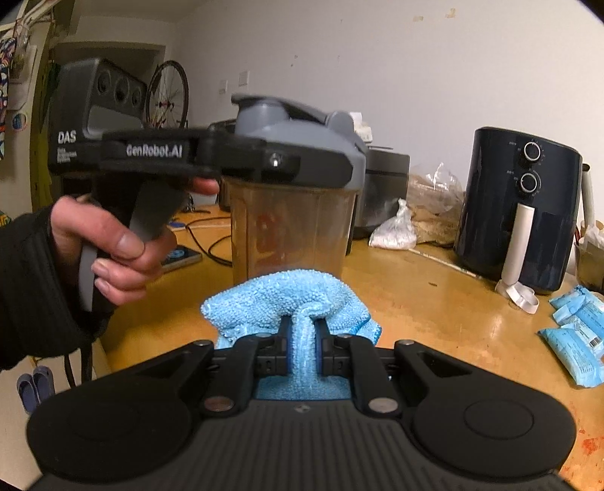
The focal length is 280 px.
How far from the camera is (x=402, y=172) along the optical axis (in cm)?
62.2

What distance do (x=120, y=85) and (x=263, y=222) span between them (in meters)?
0.15

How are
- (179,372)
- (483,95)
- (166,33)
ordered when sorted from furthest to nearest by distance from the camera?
(166,33)
(483,95)
(179,372)

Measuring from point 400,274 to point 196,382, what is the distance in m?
0.43

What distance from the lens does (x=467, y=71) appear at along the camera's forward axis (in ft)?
2.28

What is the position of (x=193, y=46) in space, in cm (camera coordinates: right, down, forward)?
(-90.2, -175.7, 175.3)

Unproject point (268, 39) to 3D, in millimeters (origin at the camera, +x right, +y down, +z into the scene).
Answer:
(-181, -1222, 1242)

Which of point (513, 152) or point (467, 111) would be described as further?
point (467, 111)

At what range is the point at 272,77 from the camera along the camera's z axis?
1295mm

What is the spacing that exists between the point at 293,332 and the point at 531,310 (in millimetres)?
431

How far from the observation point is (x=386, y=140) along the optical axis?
98.9cm

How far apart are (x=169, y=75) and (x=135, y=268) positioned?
2558 mm

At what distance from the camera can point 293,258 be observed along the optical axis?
0.510 feet

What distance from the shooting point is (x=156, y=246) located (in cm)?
18.5

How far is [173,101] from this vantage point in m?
1.90

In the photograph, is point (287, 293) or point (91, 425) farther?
point (287, 293)

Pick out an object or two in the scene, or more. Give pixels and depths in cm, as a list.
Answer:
- wooden table (433, 302): 36.7 cm
- brownish translucent cup (286, 230): 14.9 cm
- black air fryer (513, 203): 38.7 cm
- phone (181, 257): 42.0 cm
- light blue cloth (286, 298): 12.4 cm

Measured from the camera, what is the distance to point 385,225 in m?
0.61
